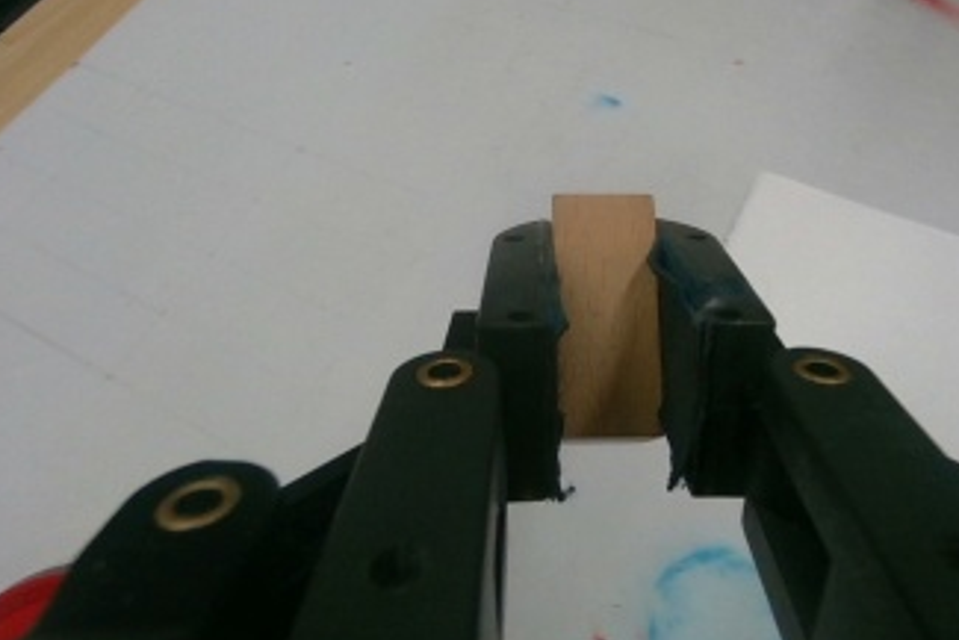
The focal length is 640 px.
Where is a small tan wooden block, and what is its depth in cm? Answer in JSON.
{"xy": [603, 222], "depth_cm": 10.5}
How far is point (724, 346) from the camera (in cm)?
8.2
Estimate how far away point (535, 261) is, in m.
0.098
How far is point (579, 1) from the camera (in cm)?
30.5
